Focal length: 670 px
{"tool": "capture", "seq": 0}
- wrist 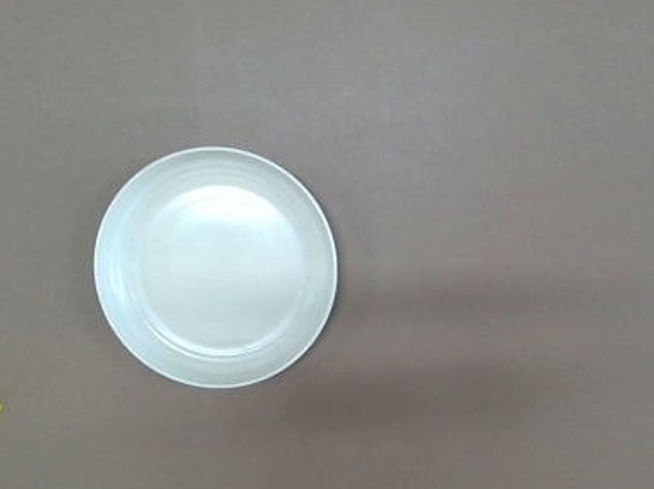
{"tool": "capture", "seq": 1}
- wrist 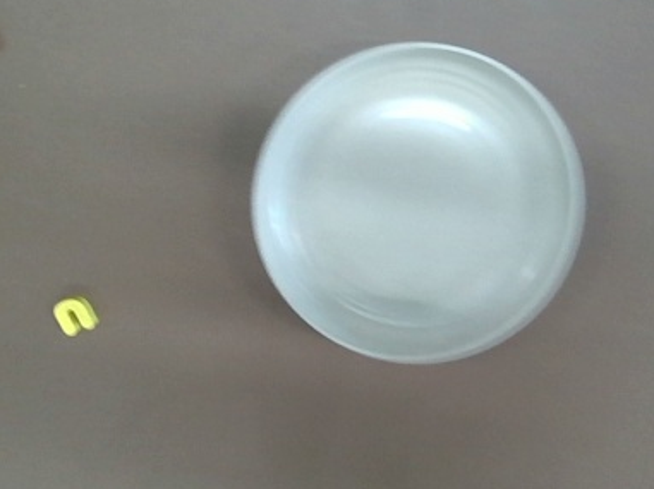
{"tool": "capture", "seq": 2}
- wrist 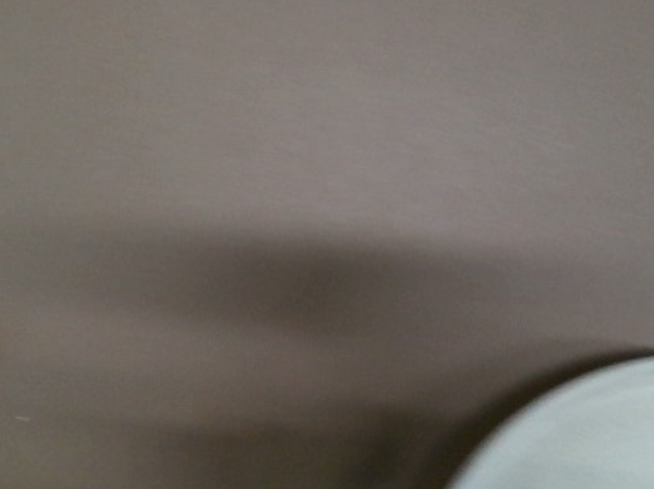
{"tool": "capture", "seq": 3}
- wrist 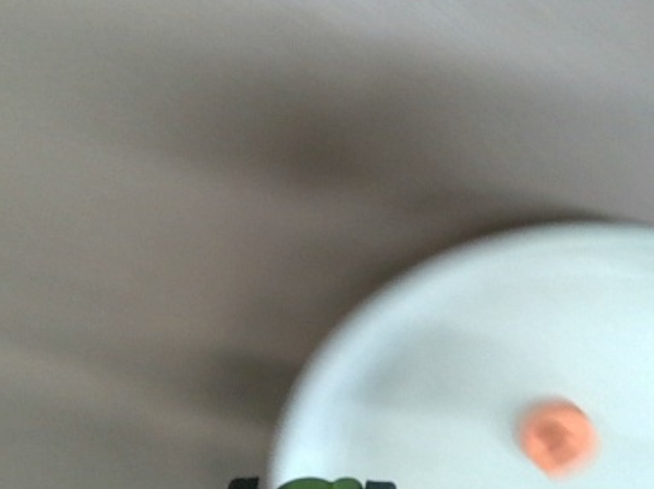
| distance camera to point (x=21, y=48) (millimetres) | 215 |
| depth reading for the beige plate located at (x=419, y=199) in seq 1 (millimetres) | 423 |
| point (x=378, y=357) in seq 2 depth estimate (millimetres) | 254 |
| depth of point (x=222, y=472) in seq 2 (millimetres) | 261 |
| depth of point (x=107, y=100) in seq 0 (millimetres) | 561 |
